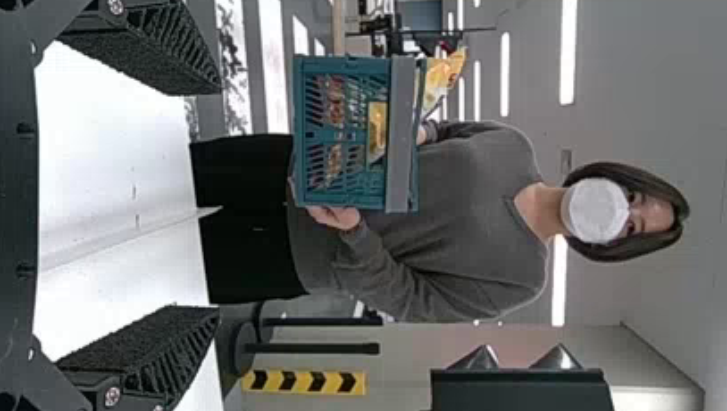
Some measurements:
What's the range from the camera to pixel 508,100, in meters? 5.914 meters
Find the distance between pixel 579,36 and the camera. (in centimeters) 351.5 centimeters
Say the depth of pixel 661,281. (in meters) 2.484 meters
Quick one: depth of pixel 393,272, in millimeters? 767 millimeters
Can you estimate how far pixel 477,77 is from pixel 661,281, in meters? 6.468 meters
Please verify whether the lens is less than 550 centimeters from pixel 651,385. yes
